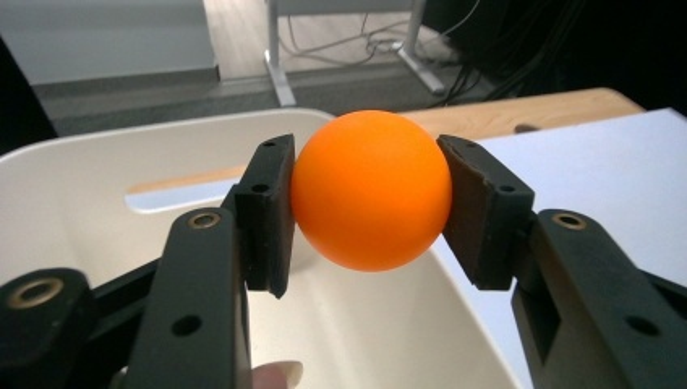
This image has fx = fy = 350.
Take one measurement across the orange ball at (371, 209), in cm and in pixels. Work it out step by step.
Physical size ~ 4.6 cm
Endpoints: (371, 111), (371, 269)
Apparent size = 269 - 111 = 158 px
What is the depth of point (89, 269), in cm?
21.5
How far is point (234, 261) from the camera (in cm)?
6.6
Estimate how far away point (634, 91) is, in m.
1.26
